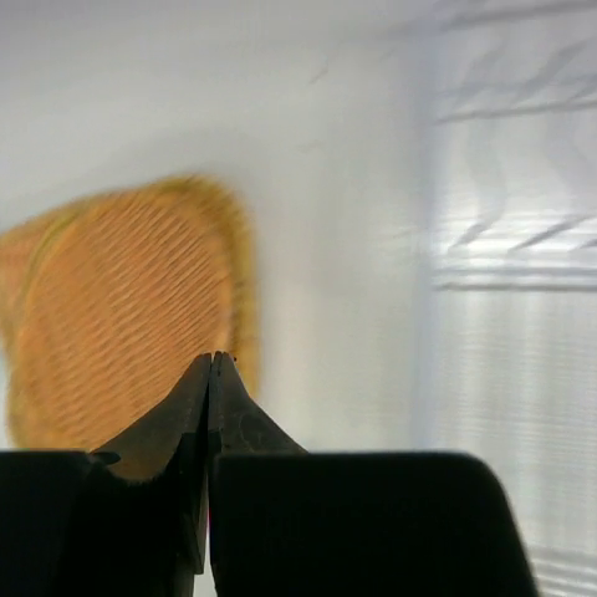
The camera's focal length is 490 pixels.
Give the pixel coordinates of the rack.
(527, 312)
